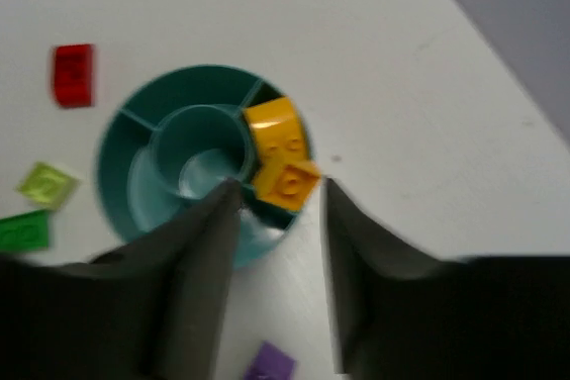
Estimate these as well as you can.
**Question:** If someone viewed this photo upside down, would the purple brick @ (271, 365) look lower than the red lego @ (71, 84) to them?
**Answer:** no

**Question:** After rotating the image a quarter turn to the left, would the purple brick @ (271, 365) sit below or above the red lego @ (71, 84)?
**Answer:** above

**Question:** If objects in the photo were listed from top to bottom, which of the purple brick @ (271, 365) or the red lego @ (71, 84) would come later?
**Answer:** the purple brick

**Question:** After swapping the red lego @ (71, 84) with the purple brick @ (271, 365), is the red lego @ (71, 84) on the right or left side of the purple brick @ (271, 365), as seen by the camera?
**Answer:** right

